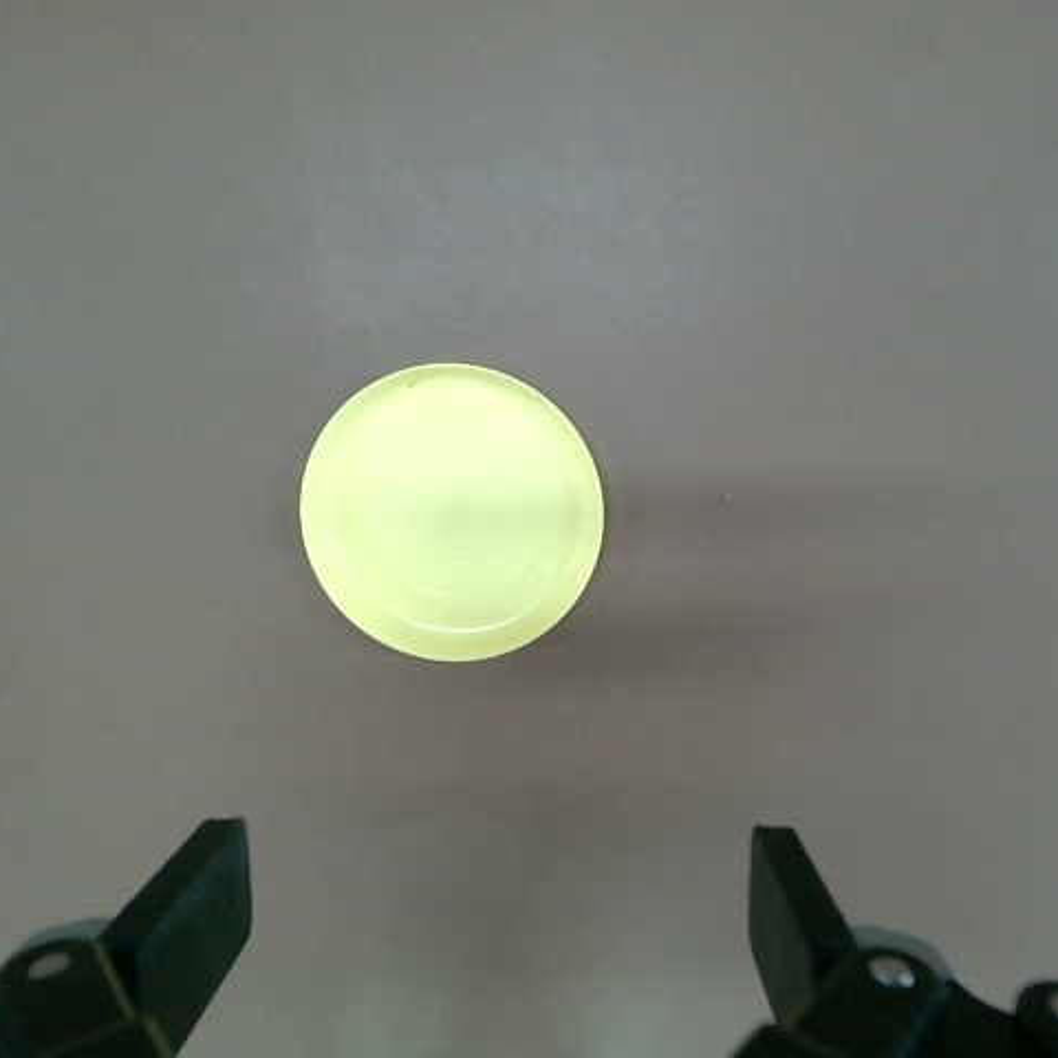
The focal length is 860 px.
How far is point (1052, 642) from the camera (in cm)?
55.5
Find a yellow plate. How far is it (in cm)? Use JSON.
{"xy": [452, 514], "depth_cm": 53.8}
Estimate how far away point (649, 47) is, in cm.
48.5
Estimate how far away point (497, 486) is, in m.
0.534
